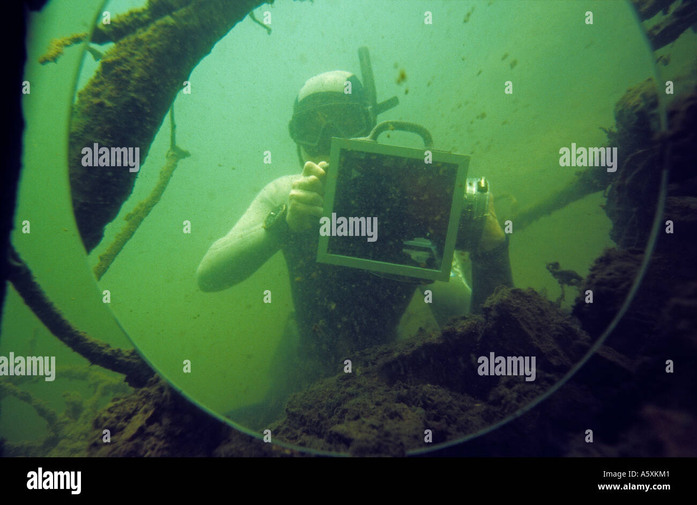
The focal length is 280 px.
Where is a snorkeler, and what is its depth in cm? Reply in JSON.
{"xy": [295, 232], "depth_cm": 64.1}
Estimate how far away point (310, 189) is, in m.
0.570
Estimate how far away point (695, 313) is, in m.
0.324
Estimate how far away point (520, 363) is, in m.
0.432
